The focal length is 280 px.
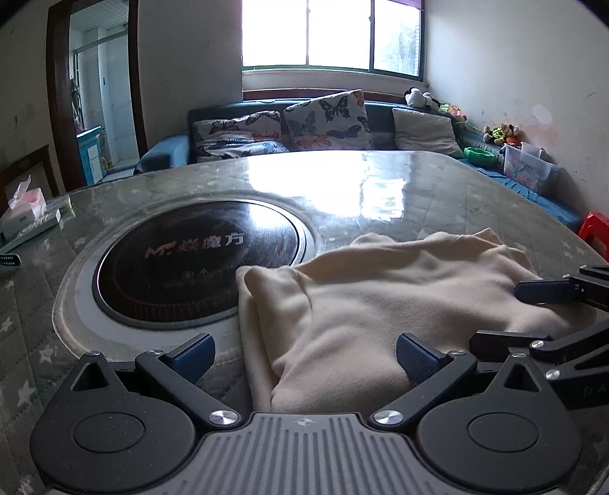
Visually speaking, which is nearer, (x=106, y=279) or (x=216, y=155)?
(x=106, y=279)

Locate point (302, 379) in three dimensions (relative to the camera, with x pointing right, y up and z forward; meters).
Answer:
(-0.002, -0.055, 0.133)

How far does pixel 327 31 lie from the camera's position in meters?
2.100

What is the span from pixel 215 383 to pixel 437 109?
268.3 centimetres

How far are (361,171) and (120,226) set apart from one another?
401 mm

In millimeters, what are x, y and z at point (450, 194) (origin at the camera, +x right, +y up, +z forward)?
(234, 119, 408)

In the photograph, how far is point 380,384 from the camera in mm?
126

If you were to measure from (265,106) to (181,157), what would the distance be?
767mm

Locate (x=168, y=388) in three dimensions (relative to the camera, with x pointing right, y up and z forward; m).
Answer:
(-0.041, -0.036, 0.071)

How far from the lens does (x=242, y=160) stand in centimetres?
53.9

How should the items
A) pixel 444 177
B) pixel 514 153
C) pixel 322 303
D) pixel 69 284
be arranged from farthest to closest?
pixel 514 153
pixel 444 177
pixel 69 284
pixel 322 303

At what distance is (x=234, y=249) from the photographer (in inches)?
11.02

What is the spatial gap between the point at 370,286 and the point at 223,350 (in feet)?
0.364

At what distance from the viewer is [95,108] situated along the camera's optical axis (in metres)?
2.673

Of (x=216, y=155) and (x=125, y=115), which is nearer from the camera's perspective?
(x=216, y=155)

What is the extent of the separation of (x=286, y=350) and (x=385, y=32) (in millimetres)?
3382

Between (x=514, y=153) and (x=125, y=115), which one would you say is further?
(x=125, y=115)

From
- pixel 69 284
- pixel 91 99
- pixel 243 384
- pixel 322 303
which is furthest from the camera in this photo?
pixel 91 99

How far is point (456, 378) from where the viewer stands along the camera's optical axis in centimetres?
7.4

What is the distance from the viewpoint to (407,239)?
0.938 ft

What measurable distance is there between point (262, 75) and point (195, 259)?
8.492 feet

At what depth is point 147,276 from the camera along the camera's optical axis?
24.4 centimetres

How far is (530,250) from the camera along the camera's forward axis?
279 mm
